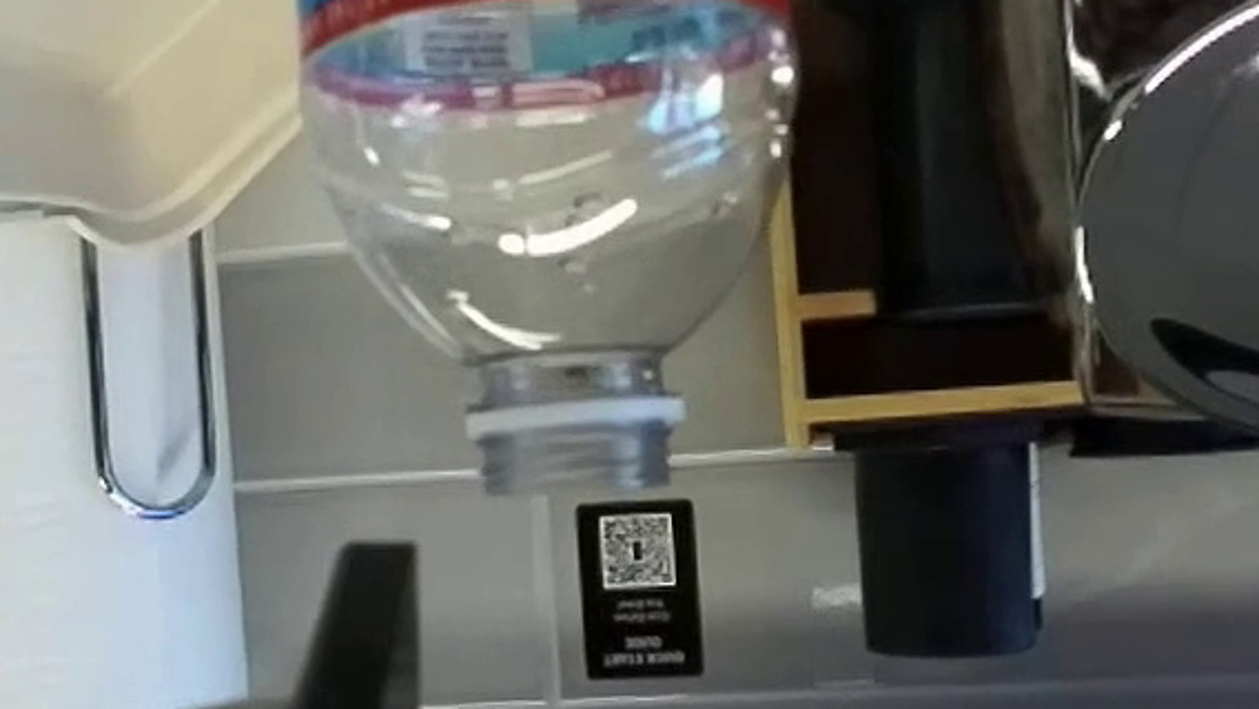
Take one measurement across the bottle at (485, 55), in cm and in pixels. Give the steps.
Actual span ≈ 5.9 cm
Edge pixels: (306, 66), (791, 37)
Apparent span = √((791 - 306)² + (66 - 37)²) = 486 px
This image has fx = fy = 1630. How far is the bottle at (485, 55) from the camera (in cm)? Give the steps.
Depth = focal length × actual span / apparent span = 1630 × 5.9 / 486 = 19.8 cm
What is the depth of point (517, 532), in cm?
69.2
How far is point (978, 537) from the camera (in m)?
0.57
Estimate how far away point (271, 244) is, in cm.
70.7
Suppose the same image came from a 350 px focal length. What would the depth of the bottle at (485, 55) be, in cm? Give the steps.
Depth = focal length × actual span / apparent span = 350 × 5.9 / 486 = 4.2 cm
